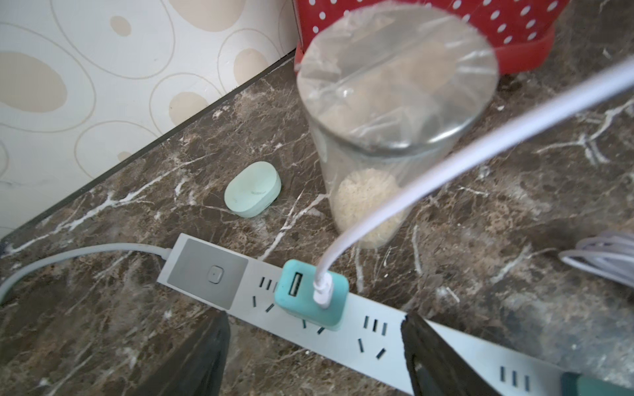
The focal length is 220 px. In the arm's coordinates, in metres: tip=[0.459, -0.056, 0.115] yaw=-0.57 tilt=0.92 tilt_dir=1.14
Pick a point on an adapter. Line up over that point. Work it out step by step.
Adapter: at (307, 294)
Where the gripper would land: (324, 320)
Error right in the picture ≈ -0.009 m
Error up in the picture ≈ 0.012 m
Picture right, in the arm's axes = (cos(yaw), sin(yaw)) = (cos(-0.57), sin(-0.57)) = (0.842, -0.540)
Picture up, in the arm's axes = (-sin(yaw), cos(yaw)) = (0.540, 0.842)
Move = error right × picture right + error up × picture up = -0.009 × (0.842, -0.540) + 0.012 × (0.540, 0.842) = (-0.001, 0.015) m
New position = tip + move = (0.459, -0.056) + (-0.001, 0.015) = (0.458, -0.041) m
Length of the move = √((-0.001)² + 0.015²) = 0.015 m
Lined up before the move (within 0.02 m)? 0.015 < 0.02, so yes
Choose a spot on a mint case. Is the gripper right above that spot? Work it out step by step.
Mint case: at (253, 188)
Where the gripper would land: (324, 320)
Error right in the picture ≈ -0.076 m
Error up in the picture ≈ 0.107 m
Picture right, in the arm's axes = (cos(yaw), sin(yaw)) = (cos(-0.57), sin(-0.57)) = (0.842, -0.540)
Picture up, in the arm's axes = (-sin(yaw), cos(yaw)) = (0.540, 0.842)
Move = error right × picture right + error up × picture up = -0.076 × (0.842, -0.540) + 0.107 × (0.540, 0.842) = (-0.006, 0.131) m
New position = tip + move = (0.459, -0.056) + (-0.006, 0.131) = (0.453, 0.075) m
Length of the move = √((-0.006)² + 0.131²) = 0.131 m
Lined up (within 0.02 m)? 0.131 ≥ 0.02, so no
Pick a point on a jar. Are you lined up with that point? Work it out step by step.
Jar: at (377, 137)
Where the gripper would land: (324, 320)
Error right in the picture ≈ 0.028 m
Error up in the picture ≈ 0.050 m
Picture right, in the arm's axes = (cos(yaw), sin(yaw)) = (cos(-0.57), sin(-0.57)) = (0.842, -0.540)
Picture up, in the arm's axes = (-sin(yaw), cos(yaw)) = (0.540, 0.842)
Move = error right × picture right + error up × picture up = 0.028 × (0.842, -0.540) + 0.050 × (0.540, 0.842) = (0.051, 0.027) m
New position = tip + move = (0.459, -0.056) + (0.051, 0.027) = (0.510, -0.029) m
Length of the move = √(0.051² + 0.027²) = 0.058 m
Lined up (within 0.02 m)? 0.058 ≥ 0.02, so no
